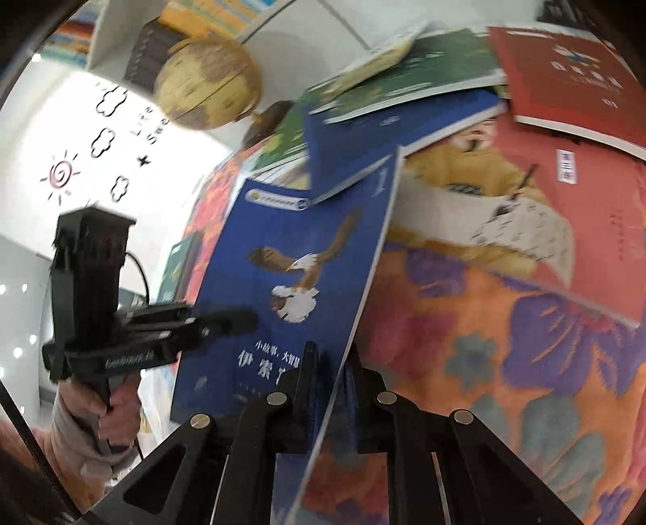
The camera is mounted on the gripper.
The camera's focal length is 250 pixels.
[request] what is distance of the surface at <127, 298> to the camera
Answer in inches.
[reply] About 57.4 in.
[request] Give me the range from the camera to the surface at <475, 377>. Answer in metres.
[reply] About 0.090 m.
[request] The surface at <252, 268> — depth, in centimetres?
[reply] About 20.6 cm.
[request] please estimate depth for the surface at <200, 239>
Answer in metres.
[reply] About 0.382 m.
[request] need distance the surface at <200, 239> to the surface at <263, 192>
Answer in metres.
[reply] About 0.222 m.
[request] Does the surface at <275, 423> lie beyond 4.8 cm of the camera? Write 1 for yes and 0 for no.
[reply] 1
